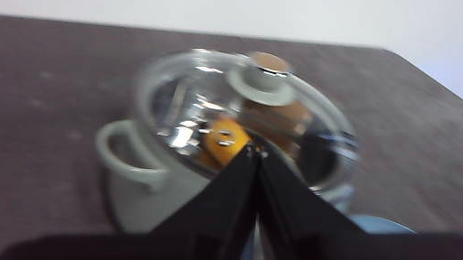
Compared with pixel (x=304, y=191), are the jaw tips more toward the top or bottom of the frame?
The jaw tips are nearer the top of the frame than pixel (x=304, y=191).
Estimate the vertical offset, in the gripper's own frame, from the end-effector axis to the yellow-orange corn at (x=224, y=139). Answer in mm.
Move 114 millimeters down.
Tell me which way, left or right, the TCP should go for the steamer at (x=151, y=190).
I'm going with left.
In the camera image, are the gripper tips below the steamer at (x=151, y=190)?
No.
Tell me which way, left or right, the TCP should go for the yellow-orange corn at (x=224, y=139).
I'm going with left.
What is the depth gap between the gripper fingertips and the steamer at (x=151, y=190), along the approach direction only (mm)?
Roughly 169 millimeters.
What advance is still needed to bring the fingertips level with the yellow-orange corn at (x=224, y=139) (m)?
Estimated 0.207 meters.
